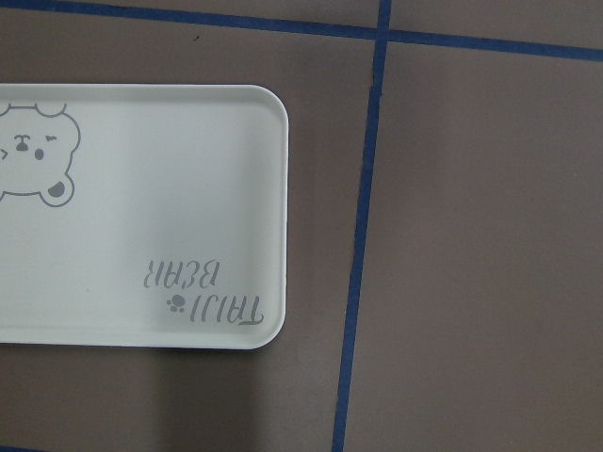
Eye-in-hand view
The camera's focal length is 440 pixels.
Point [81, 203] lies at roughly thirty-eight centimetres from the camera.
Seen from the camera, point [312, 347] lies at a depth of thirty-eight centimetres.
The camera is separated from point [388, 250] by thirty-eight centimetres.
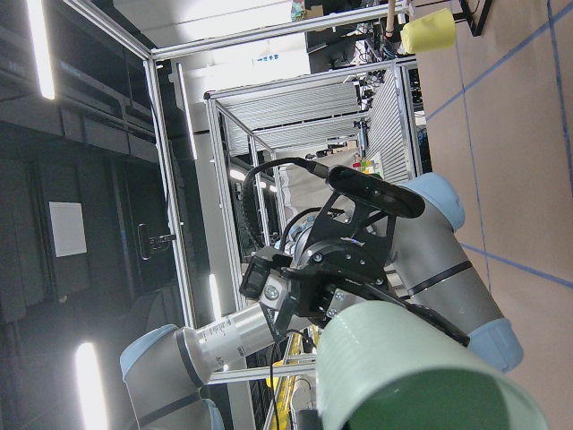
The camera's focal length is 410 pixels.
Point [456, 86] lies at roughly one hundred five centimetres from the camera.
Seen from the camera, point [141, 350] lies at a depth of sixty-seven centimetres.
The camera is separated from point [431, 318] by thirty-one centimetres.
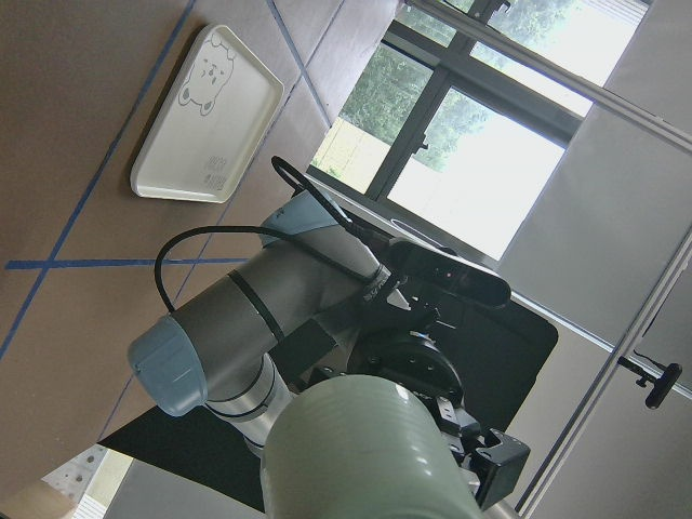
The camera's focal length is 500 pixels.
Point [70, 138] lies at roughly forty-six centimetres from the camera.
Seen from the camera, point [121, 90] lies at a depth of forty-nine centimetres.
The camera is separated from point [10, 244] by forty-six centimetres.
